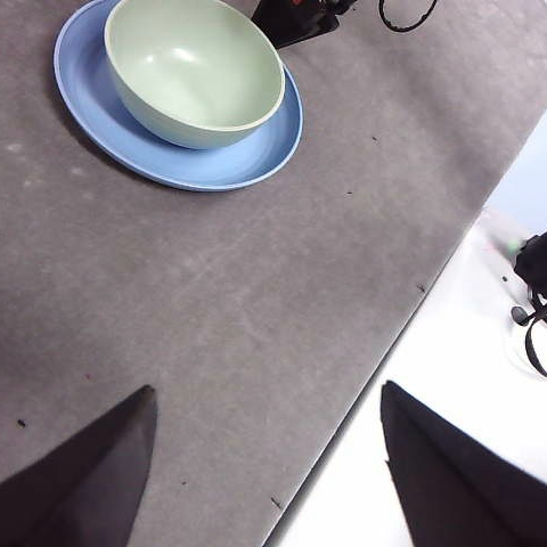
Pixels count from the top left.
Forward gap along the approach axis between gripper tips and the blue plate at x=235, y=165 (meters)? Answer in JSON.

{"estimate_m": 0.330}

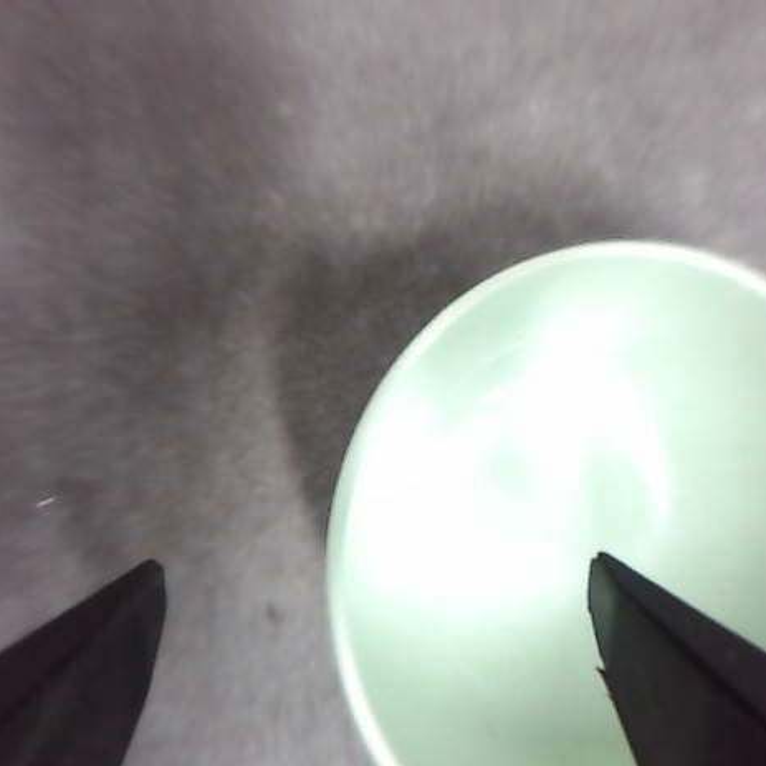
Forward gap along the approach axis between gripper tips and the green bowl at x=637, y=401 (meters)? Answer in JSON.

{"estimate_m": 0.083}

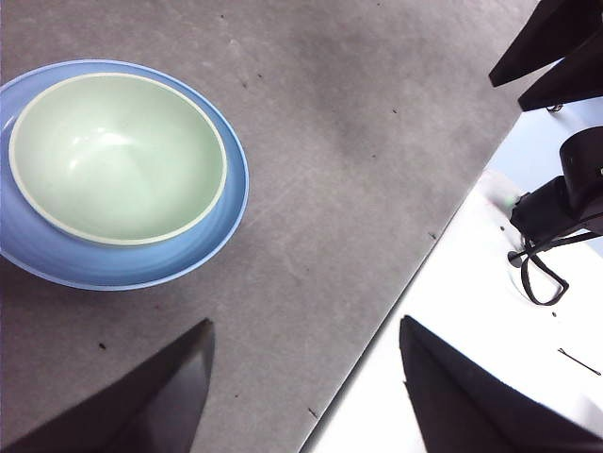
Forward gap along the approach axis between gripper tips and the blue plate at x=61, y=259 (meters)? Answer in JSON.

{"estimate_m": 0.134}

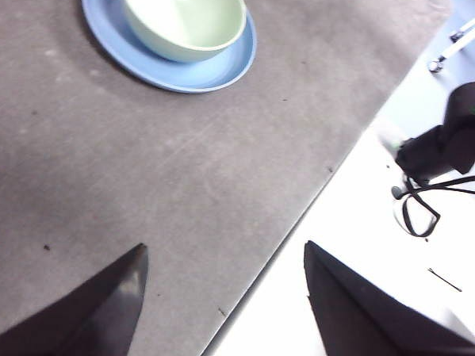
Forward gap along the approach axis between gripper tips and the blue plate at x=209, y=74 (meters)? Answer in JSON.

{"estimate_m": 0.334}

